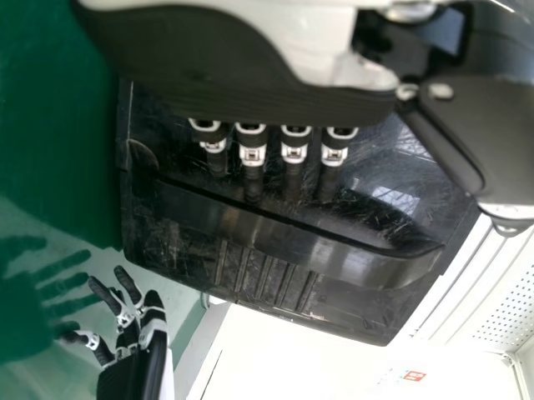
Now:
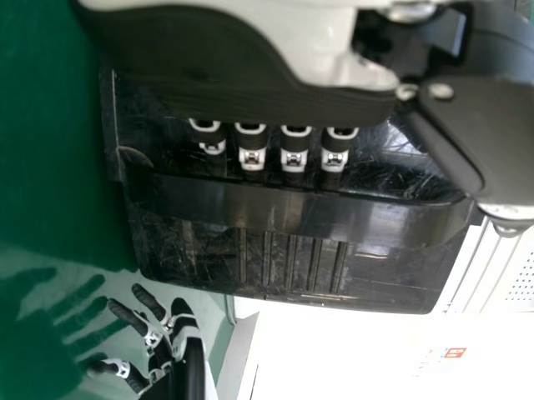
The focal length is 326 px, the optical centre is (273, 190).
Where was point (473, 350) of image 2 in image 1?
[434, 376]
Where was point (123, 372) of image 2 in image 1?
[92, 344]
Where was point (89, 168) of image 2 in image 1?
[93, 148]
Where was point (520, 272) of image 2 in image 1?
[491, 314]
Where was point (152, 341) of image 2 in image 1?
[123, 321]
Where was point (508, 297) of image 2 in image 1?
[476, 335]
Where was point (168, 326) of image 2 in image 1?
[141, 310]
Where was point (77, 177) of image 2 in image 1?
[79, 155]
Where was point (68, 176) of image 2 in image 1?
[71, 154]
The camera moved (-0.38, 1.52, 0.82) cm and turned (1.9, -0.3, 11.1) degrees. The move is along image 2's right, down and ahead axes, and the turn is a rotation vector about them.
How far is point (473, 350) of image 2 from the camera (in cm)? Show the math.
In image 1: (434, 376)
Lens distortion: too large to triangulate
Estimated depth ≈ 64.9 cm
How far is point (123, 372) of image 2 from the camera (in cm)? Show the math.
In image 1: (92, 344)
Lens distortion: too large to triangulate
Estimated depth ≈ 19.1 cm
